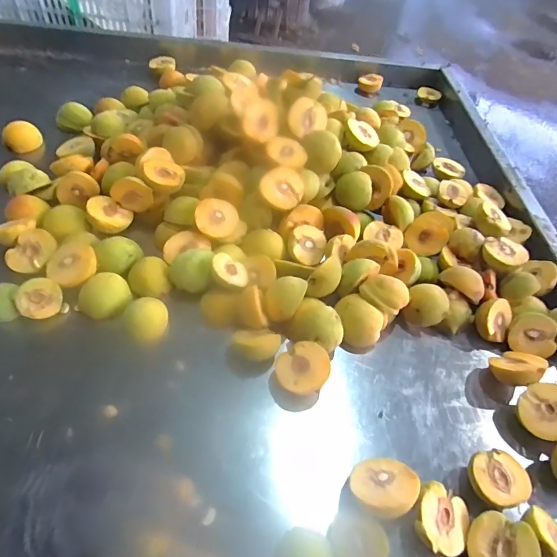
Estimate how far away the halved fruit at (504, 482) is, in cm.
43.1
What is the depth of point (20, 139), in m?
0.71
